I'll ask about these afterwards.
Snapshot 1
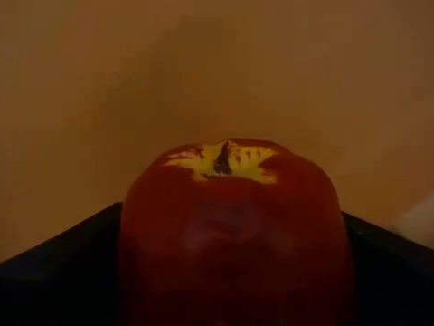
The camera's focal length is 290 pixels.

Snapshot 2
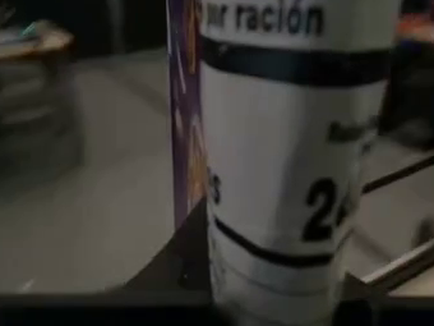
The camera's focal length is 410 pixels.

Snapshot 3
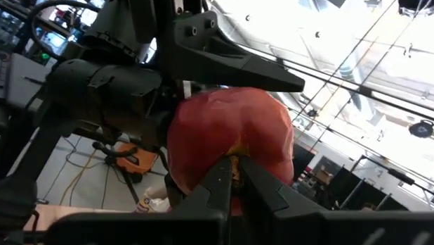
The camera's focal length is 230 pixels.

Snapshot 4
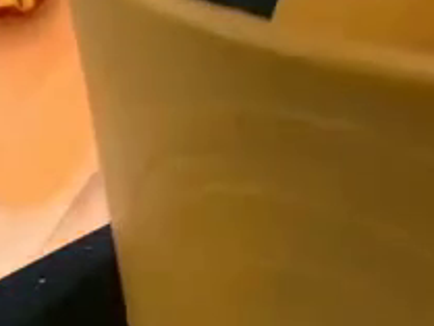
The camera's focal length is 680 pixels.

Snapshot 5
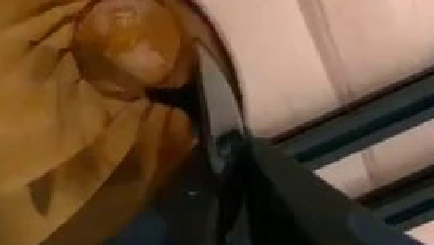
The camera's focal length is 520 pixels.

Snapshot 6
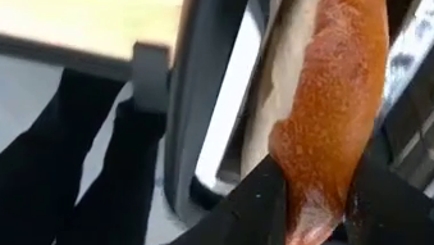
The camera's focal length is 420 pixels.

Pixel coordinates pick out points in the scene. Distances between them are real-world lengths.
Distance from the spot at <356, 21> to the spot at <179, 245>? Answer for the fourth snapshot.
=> The distance is about 5.7 centimetres.
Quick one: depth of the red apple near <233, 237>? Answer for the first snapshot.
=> That's 6.7 centimetres.
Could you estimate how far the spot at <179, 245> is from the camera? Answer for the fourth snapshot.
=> About 6.3 centimetres.
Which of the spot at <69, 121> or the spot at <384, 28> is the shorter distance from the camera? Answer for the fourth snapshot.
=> The spot at <384, 28>, I think.
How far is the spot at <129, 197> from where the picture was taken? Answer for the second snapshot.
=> The camera is 243.1 centimetres from the spot at <129, 197>.
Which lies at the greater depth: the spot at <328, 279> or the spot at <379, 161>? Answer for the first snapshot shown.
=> The spot at <379, 161> sits farther back.
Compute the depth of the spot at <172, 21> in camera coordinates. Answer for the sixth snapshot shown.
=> About 28.6 centimetres.
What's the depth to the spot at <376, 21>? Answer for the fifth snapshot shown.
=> Estimated at 28.6 centimetres.
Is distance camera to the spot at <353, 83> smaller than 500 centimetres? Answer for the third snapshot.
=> yes
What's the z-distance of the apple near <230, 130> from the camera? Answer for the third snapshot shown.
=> 10.8 centimetres, roughly.
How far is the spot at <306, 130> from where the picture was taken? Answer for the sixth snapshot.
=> Roughly 9.0 centimetres from the viewpoint.
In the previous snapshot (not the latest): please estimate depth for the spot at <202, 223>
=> Looks like 7.0 centimetres.
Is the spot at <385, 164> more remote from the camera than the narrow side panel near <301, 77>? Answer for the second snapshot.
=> yes
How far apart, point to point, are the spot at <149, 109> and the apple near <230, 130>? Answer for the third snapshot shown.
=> Approximately 7.8 centimetres.
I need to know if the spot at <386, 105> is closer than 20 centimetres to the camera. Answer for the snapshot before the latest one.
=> no
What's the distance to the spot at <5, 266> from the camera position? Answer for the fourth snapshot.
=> 33.4 centimetres, roughly.
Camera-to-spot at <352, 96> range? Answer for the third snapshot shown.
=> I'd say 365.1 centimetres.
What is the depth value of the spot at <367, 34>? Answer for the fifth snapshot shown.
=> That's 28.8 centimetres.
